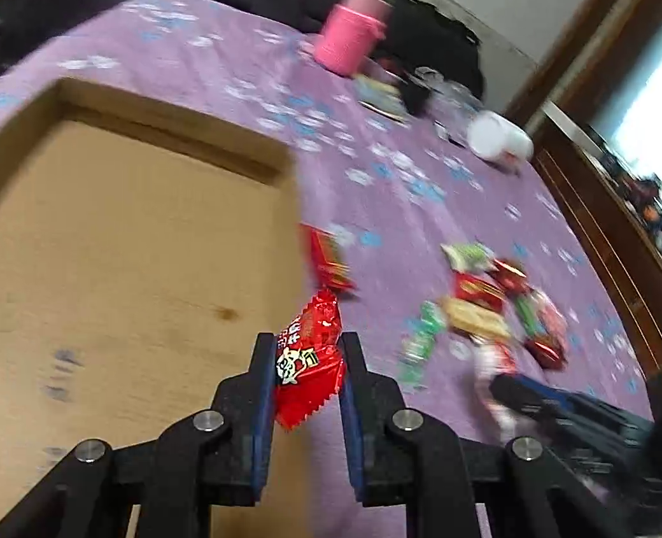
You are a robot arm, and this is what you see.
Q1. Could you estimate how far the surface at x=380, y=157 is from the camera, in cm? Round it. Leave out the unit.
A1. 45

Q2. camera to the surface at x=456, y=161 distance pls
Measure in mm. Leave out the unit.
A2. 587

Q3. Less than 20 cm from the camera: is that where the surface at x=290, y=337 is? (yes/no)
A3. Yes.

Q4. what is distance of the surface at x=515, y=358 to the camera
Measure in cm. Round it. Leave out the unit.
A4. 35

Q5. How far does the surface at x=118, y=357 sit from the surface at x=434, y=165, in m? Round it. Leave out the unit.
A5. 0.48

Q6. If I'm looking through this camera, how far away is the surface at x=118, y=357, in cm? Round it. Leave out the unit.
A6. 17

